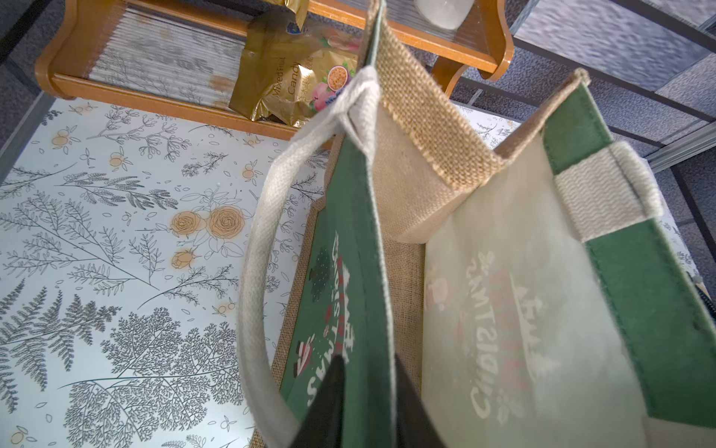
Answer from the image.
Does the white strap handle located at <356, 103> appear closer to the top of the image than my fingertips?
Yes.
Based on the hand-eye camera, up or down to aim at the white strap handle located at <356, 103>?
Up, in its own frame.
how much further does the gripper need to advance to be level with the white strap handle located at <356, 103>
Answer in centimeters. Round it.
That'd be 3 cm.
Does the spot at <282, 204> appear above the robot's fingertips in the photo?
Yes.
